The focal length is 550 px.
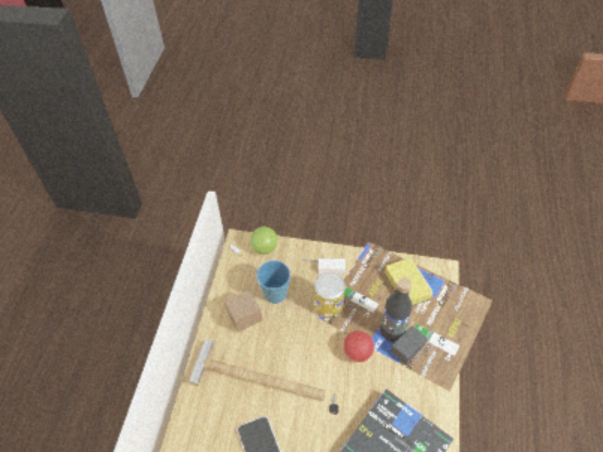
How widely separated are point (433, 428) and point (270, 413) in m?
0.358

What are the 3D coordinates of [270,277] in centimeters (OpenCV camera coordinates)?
(-8.5, 13.7, 145.3)

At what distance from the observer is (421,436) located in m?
1.218

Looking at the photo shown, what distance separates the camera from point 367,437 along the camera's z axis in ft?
3.986

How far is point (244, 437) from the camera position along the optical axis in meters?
1.238

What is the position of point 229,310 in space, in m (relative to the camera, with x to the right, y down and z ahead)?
(-0.181, 0.211, 1.363)

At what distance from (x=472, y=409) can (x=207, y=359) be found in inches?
40.03

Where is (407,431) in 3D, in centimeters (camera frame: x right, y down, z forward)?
(22.5, 44.3, 122.3)

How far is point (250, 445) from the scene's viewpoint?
1.229 meters

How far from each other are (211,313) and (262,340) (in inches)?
6.12

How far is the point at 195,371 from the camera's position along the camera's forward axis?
1309 millimetres

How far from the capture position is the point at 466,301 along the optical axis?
144.9 cm

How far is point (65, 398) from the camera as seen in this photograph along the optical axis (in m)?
1.911

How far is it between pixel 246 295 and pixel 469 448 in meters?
0.962

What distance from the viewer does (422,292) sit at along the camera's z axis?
142.2 cm

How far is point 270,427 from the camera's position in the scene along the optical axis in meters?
1.252
